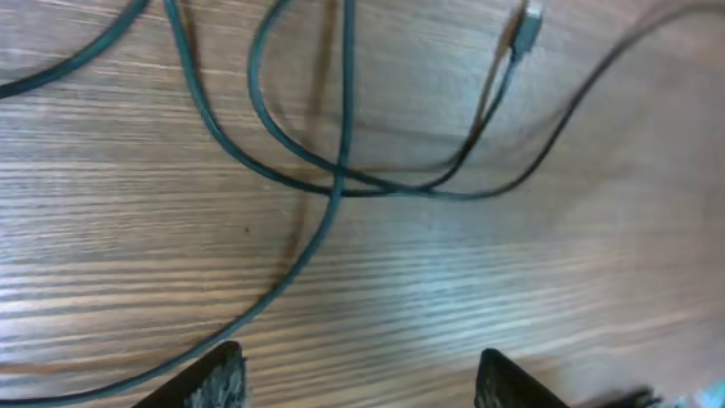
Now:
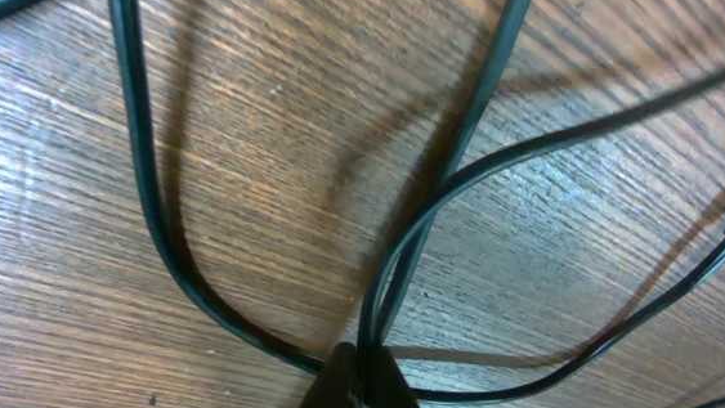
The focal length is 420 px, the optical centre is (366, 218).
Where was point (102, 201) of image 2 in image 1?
[185, 112]
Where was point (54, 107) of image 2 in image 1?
[150, 69]
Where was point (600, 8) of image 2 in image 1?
out of view
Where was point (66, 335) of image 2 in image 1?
[191, 199]
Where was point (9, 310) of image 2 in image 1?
[160, 192]
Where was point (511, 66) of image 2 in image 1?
out of view
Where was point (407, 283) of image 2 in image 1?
[352, 108]
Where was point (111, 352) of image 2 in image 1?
[215, 203]
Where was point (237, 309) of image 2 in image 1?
[270, 155]
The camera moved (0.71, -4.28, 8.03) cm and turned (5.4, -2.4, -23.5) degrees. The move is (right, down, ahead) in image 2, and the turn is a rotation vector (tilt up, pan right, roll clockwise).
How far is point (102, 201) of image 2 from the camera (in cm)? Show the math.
Match in image 1: (185, 112)
Lens distortion: small
Without the rotation = (185, 112) rotated by (-5.4, 2.4, 23.5) degrees = (256, 97)
Disparity in x = 256 − 102 = 154 px
Pixels from centre = 256 − 366 = -110 px
Depth = (focal length × move right − pixels from centre × move ahead) / disparity = (420 × 0.71 − (-110) × 8.03) / 154 = (298.2 − (-883.3)) / 154 = 1181.5 / 154 = 7.7 cm
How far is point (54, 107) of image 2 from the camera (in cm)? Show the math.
Match in image 1: (150, 69)
Lens distortion: small
Without the rotation = (150, 69) rotated by (-5.4, 2.4, 23.5) degrees = (243, 48)
Disparity in x = 243 − 54 = 189 px
Pixels from centre = 243 − 366 = -123 px
Depth = (focal length × move right − pixels from centre × move ahead) / disparity = (420 × 0.71 − (-123) × 8.03) / 189 = (298.2 − (-987.69)) / 189 = 1285.89 / 189 = 6.8 cm
